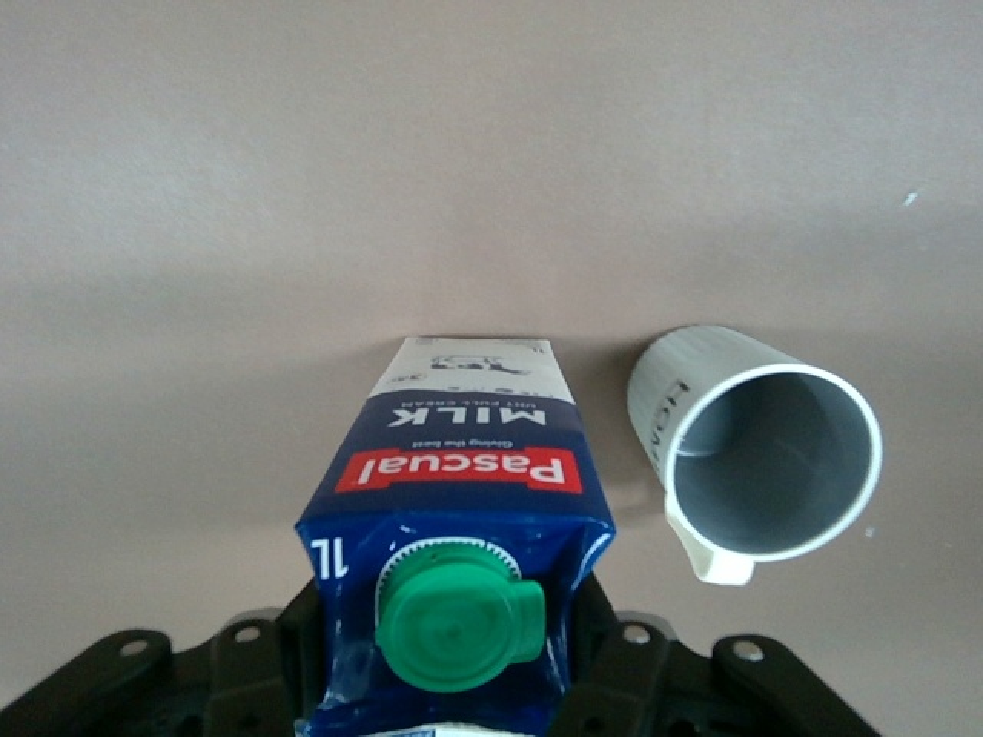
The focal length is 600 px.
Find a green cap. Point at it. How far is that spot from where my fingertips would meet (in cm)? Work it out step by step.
Where the fingertips would meet: at (459, 600), depth ≈ 16.4 cm
Green cap: at (456, 621), depth ≈ 11.7 cm
Forward = object depth − fingertip depth = 11.7 − 16.4 = -4.7 cm
Right of the fingertips ≈ 0.3 cm
Down from the fingertips ≈ -1.4 cm
Total distance = √(forward² + right² + down²) = √((-4.7)² + 0.3² + (-1.4)²) = 4.9 cm
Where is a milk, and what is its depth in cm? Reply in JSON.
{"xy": [453, 507], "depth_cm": 12.4}
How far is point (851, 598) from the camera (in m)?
0.352
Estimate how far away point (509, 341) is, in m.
0.300
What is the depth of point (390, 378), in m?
0.222
